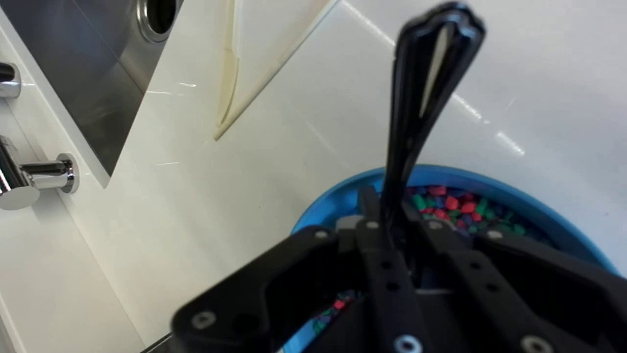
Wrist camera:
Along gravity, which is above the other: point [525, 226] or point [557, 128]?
Point [525, 226]
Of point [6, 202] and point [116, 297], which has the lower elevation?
Point [116, 297]
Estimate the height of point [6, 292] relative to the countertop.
~3.7 in
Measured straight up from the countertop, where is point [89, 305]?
~1.2 in
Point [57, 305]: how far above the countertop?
~2.3 in
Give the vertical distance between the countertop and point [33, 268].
~2.5 in
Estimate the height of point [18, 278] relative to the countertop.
~3.1 in
